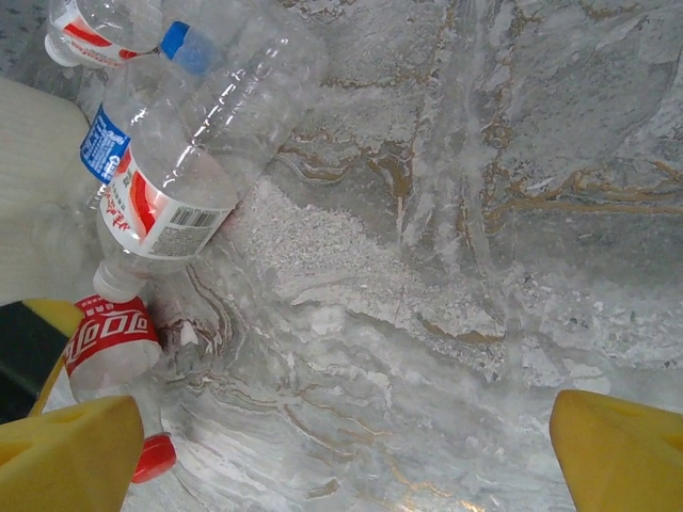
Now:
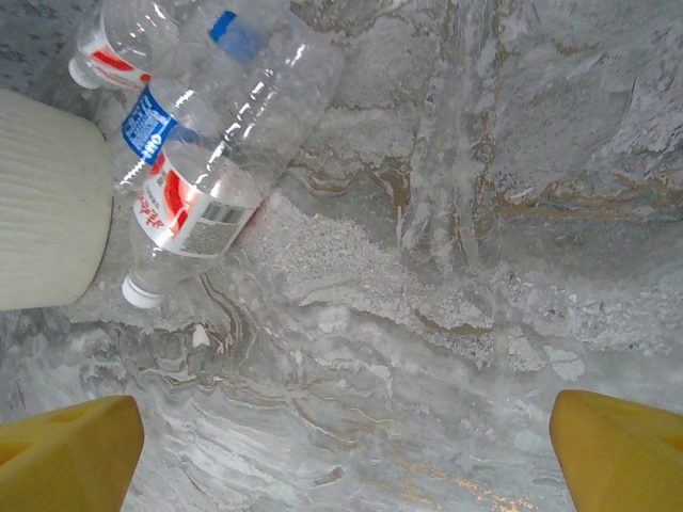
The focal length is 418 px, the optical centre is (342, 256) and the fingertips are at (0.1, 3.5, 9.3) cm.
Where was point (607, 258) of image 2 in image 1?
[641, 261]
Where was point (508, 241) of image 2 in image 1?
[523, 239]
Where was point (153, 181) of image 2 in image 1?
[119, 180]
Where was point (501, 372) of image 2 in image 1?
[513, 387]
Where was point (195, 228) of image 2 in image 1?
[164, 233]
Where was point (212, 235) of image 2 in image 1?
[183, 238]
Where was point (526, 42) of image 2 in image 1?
[548, 5]
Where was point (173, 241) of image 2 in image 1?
[140, 245]
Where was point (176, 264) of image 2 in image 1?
[146, 266]
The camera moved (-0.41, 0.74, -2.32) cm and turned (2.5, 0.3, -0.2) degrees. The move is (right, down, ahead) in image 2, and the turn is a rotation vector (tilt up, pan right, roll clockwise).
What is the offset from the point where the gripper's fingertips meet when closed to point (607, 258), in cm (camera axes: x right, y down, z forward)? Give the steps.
Same point in image 1: (641, 261)
Lens distortion: small
Corrected for the turn = (641, 261) rotated by (-2.5, -0.3, 0.2) degrees = (638, 280)
Parallax in x = 638 − 607 = 31 px
Pixels from centre = 638 − 342 = 296 px
Depth = (focal length × move right − pixels from centre × move ahead) / parallax = (418 × (-0.41) − 296 × (-2.32)) / 31 = (-171.38 − (-686.72)) / 31 = 515.34 / 31 = 16.6 cm
Right of the camera = (x − centre x) × depth / focal length = (607 − 342) × 16.6 / 418 = 10.5 cm
Down from the camera = (y − centre y) × depth / focal length = (258 − 256) × 16.6 / 418 = 0.1 cm
From the fingertips = (right, down, depth) − fingertips = (10.5, 0.1, 16.6) − (0.1, 3.5, 9.3) = (10.4, -3.4, 7.3) cm
Would closing now pinch that exact spot? no
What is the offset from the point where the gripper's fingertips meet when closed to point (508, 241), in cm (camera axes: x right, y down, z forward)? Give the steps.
Same point in image 1: (523, 239)
Lens distortion: small
Corrected for the turn = (523, 239) rotated by (-2.5, -0.3, 0.2) degrees = (520, 258)
Parallax in y = 258 − 241 = 17 px
Pixels from centre = 258 − 256 = 2 px
Depth = (focal length × move down − pixels from centre × move ahead) / parallax = (418 × 0.74 − 2 × (-2.32)) / 17 = (309.32 − (-4.64)) / 17 = 313.96 / 17 = 18.5 cm
Right of the camera = (x − centre x) × depth / focal length = (508 − 342) × 18.5 / 418 = 7.3 cm
Down from the camera = (y − centre y) × depth / focal length = (241 − 256) × 18.5 / 418 = -0.7 cm
From the fingertips = (right, down, depth) − fingertips = (7.3, -0.7, 18.5) − (0.1, 3.5, 9.3) = (7.2, -4.2, 9.2) cm
Would closing now pinch that exact spot? no
